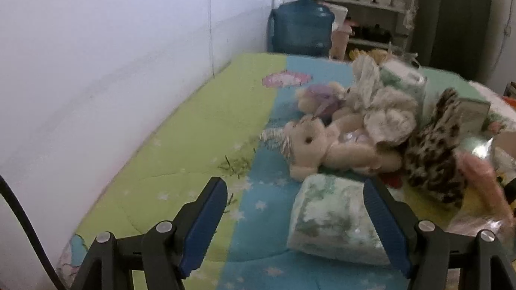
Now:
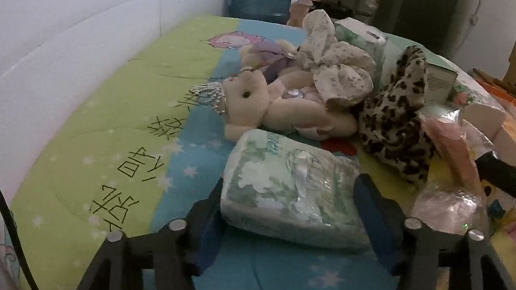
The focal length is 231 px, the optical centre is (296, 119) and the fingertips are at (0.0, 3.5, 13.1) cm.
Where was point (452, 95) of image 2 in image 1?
[487, 124]
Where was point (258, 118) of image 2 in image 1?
[318, 159]
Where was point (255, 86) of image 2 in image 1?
[316, 133]
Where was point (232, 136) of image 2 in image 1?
[297, 176]
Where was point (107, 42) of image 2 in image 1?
[166, 84]
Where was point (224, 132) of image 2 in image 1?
[289, 172]
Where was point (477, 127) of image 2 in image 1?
[509, 153]
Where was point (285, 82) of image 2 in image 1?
[339, 125]
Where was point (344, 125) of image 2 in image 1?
[391, 162]
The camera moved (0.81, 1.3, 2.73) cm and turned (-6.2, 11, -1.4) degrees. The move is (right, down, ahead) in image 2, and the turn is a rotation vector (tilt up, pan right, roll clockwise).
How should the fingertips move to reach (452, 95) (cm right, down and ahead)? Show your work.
Same point in image 1: (487, 124)
Lens distortion: too large to triangulate
Depth by eye ≈ 19.8 cm
Right of the camera ≈ 16.2 cm
Down from the camera ≈ -2.5 cm
Offset = (right, down, depth) - fingertips = (16.2, -2.5, 19.8) - (0.0, 3.5, 13.1) = (16.2, -6.0, 6.7) cm
Between the fingers? no
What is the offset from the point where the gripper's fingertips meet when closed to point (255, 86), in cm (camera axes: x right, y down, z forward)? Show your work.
Same point in image 1: (316, 133)
Lens distortion: small
Corrected for the turn = (316, 133) rotated by (6.2, -11, 1.4) degrees = (271, 108)
Disparity in y = 108 - 86 = 22 px
Pixels from centre = 108 - 119 = -11 px
Depth = (focal length × move down - pixels from centre × move ahead) / disparity = (231 × 1.3 - (-11) × 2.73) / 22 = (300.3 - (-30.03)) / 22 = 330.33 / 22 = 15.0 cm
Right of the camera = (x - centre x) × depth / focal length = (255 - 296) × 15.0 / 231 = -2.7 cm
Down from the camera = (y - centre y) × depth / focal length = (86 - 119) × 15.0 / 231 = -2.1 cm
Offset = (right, down, depth) - fingertips = (-2.7, -2.1, 15.0) - (0.0, 3.5, 13.1) = (-2.7, -5.6, 1.9) cm
Between the fingers? no
